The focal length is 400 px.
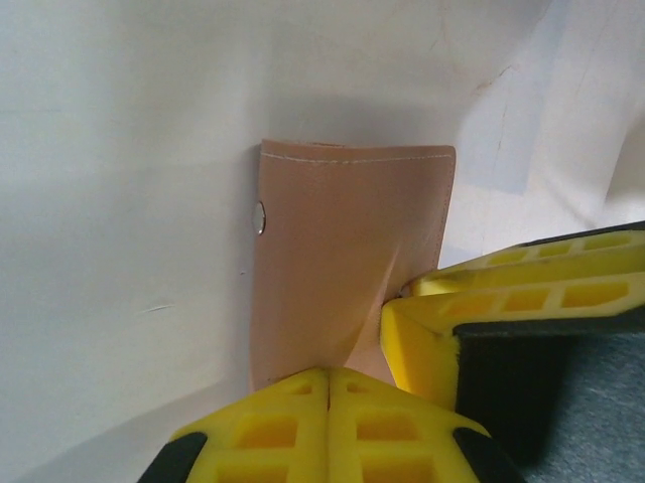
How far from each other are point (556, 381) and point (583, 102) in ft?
0.976

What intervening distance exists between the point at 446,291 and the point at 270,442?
6.4 centimetres

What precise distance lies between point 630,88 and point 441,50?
43.2 cm

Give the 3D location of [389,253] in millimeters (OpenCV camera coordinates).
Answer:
(18, 3, 109)

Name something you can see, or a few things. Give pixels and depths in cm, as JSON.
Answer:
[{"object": "card holder", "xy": [348, 252], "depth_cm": 9.5}]

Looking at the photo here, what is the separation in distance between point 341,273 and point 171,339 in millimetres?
40

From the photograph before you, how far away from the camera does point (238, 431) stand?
6.5 centimetres

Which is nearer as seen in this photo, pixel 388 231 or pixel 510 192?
pixel 388 231

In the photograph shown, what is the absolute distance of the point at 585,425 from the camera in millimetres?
62

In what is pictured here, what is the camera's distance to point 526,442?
0.068m

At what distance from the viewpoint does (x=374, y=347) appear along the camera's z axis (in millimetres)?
115

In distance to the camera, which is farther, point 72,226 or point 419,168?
point 419,168

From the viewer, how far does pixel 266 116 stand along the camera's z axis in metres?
0.084

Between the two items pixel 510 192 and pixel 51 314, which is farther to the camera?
pixel 510 192

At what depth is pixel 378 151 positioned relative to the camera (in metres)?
0.094

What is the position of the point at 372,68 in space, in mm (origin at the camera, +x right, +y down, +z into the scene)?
(13, -46, 105)

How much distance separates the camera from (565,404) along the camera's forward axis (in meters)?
0.063

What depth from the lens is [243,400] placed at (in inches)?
2.92
